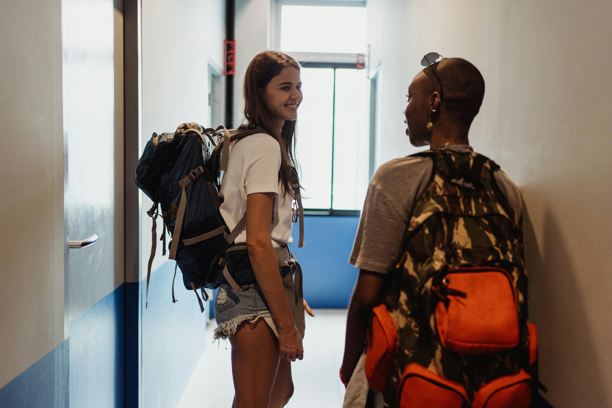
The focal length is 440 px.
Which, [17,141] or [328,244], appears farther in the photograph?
[328,244]

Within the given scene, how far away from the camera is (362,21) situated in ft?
14.4

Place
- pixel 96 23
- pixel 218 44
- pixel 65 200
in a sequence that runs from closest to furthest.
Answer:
pixel 65 200 < pixel 96 23 < pixel 218 44

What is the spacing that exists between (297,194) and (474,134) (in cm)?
75

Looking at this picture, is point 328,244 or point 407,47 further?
point 328,244

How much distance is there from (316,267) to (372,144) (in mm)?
1341

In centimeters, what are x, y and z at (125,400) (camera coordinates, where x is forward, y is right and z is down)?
(185, -76, 83)

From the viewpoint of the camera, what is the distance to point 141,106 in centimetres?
182

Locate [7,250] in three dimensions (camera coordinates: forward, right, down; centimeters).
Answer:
(92, -63, 10)

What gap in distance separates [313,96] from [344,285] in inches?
73.8

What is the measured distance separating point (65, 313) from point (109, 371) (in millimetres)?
649

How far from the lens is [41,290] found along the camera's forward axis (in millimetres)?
1056

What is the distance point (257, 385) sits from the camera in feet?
4.01

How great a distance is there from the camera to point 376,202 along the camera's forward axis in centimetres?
91

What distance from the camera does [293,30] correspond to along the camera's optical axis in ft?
14.2

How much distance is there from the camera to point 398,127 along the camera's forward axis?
297 centimetres

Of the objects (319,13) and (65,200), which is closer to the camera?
(65,200)

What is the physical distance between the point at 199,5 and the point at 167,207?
2.02m

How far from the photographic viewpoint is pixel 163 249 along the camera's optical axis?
152cm

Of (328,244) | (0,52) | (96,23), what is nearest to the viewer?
(0,52)

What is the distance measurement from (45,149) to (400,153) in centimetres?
223

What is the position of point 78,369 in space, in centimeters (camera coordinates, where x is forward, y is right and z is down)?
(141, -73, 53)

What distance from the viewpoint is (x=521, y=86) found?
1209mm
